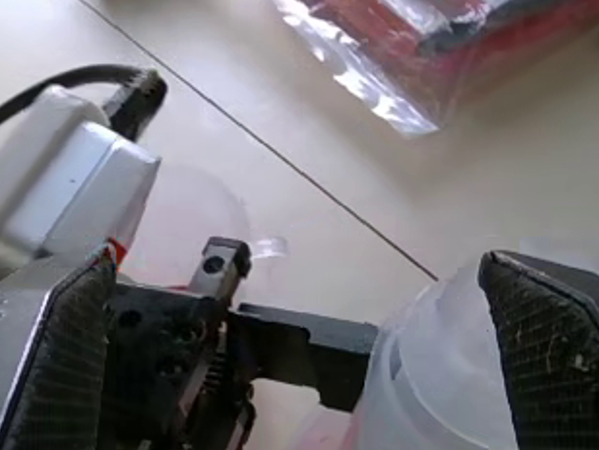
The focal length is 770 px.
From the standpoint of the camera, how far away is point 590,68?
49.6 cm

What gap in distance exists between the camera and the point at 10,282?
82mm

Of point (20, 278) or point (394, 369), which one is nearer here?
point (20, 278)

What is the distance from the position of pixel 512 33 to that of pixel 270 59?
0.149m

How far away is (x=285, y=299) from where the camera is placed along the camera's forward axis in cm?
37.9

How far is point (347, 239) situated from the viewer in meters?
0.405

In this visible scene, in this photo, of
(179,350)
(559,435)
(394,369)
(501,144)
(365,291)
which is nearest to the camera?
(559,435)

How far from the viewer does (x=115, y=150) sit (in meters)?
0.150

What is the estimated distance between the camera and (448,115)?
0.442 metres

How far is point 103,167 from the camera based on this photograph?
148 millimetres

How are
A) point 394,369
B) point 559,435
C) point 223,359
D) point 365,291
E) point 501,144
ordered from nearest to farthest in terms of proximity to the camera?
1. point 559,435
2. point 394,369
3. point 223,359
4. point 365,291
5. point 501,144

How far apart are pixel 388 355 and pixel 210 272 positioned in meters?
0.066

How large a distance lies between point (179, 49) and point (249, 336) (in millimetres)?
343

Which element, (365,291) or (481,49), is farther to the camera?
(481,49)

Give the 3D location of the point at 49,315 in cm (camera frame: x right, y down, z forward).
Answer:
(-2.5, 0.9, 7.5)

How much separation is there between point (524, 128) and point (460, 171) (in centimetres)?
5.3

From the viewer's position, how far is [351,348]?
197mm

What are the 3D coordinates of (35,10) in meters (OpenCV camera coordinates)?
(-0.190, -0.154, 0.542)

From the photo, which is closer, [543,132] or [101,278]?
[101,278]

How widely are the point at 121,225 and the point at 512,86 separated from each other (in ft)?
1.264

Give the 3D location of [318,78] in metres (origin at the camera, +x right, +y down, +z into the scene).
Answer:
(0.011, -0.092, 0.490)

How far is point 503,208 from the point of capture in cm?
42.0
